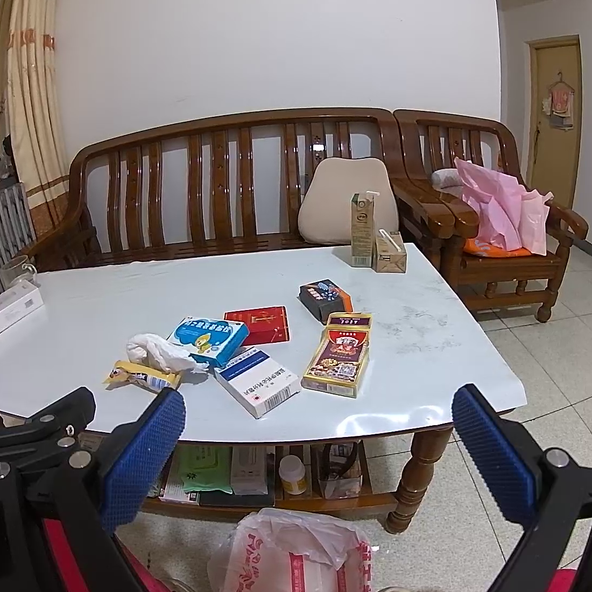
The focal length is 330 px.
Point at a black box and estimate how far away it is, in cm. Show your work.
Position in the image: (321, 298)
Opposite edges: (307, 308), (343, 290)
Apparent size = √((343 - 307)² + (308 - 290)²) = 40 px
Real size ≈ 5.9 cm
Distance from the camera = focal length · real size / apparent size = 330 · 5.9 / 40 = 48.7 cm
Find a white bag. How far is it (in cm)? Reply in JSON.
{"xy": [288, 577], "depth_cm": 49.8}
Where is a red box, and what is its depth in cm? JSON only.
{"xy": [267, 324], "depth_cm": 42.6}
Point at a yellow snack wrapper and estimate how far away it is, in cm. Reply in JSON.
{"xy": [142, 375], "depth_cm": 33.1}
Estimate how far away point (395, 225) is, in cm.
125.5
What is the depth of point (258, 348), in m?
0.419
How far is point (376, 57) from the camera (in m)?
1.263
